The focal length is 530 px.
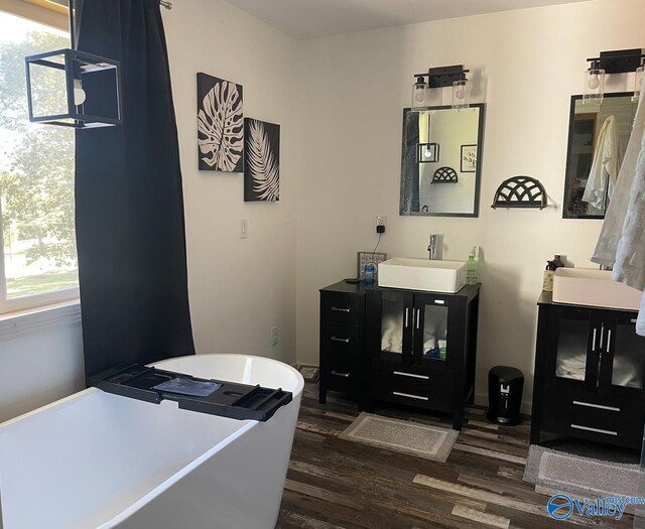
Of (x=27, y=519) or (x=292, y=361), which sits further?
(x=292, y=361)

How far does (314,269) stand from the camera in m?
3.94

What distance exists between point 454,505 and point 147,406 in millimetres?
1405

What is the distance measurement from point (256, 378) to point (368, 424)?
0.97 metres

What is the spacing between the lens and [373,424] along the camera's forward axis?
3.14 m

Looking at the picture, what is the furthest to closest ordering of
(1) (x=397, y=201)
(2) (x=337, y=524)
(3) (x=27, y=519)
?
(1) (x=397, y=201), (2) (x=337, y=524), (3) (x=27, y=519)

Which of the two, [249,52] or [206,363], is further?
[249,52]

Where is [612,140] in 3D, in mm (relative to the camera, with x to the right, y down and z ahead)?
(1618, -692, 2986)

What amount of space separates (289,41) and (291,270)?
62.9 inches

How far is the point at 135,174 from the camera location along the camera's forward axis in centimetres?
236

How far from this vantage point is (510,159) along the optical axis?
3271 millimetres

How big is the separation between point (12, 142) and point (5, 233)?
0.35 meters

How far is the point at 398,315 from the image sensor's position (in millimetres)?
3211

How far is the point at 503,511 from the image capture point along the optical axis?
2.33 meters

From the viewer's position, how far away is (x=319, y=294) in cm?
357

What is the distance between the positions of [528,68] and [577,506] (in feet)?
7.81

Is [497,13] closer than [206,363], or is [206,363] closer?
[206,363]

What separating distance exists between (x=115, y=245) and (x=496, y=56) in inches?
97.2

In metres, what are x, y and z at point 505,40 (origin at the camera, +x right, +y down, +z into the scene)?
(1.10, -1.34, 3.21)

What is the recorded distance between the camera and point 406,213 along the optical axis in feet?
11.7

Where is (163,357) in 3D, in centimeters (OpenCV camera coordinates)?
(-76, 44, 257)

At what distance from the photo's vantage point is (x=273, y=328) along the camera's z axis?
3732 millimetres

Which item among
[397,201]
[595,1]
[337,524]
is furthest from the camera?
[397,201]
